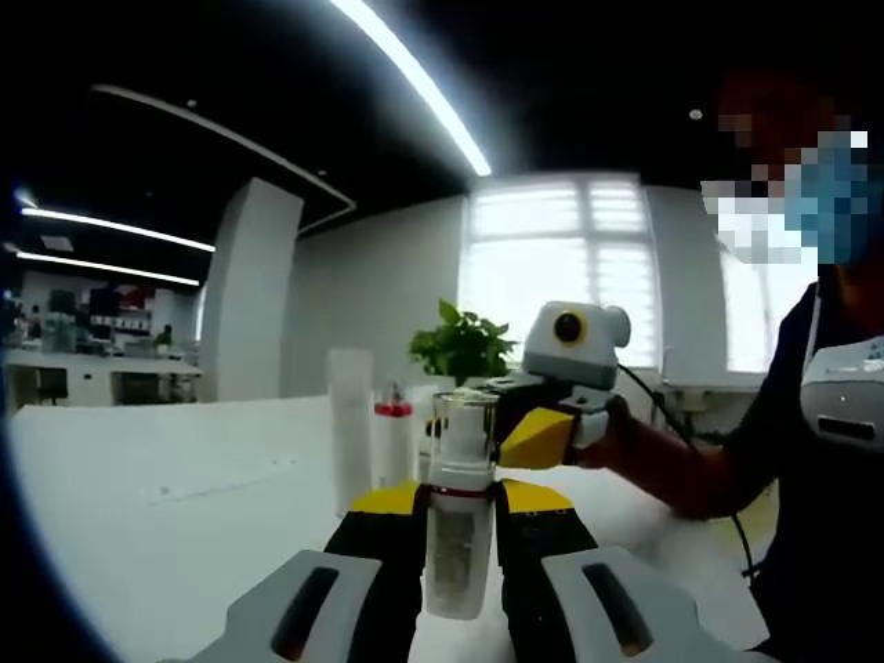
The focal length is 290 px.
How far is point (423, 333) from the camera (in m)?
1.044
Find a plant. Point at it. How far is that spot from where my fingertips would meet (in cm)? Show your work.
Where the fingertips would meet: pixel (450, 461), depth: about 12.4 cm
Plant: pixel (464, 348), depth: about 93.3 cm
Ahead = object depth - fingertip depth = 93.3 - 12.4 = 80.9 cm
Right of the fingertips: about 3.1 cm
Down from the fingertips: about -5.0 cm
Total distance = sqrt(ahead^2 + right^2 + down^2) = sqrt(80.9^2 + 3.1^2 + (-5.0)^2) = 81.1 cm
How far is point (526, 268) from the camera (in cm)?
243.5
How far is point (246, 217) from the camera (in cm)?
198.7
